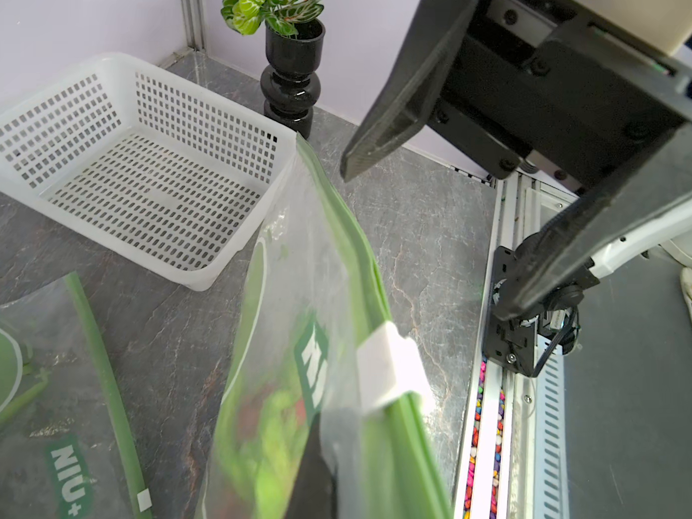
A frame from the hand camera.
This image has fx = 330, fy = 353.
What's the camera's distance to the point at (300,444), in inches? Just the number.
4.3

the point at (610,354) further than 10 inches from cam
Yep

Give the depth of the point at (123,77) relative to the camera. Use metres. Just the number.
0.494

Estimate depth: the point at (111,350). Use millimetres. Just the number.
380

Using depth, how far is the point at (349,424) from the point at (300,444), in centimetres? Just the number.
4.4

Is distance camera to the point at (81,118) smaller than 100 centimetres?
Yep

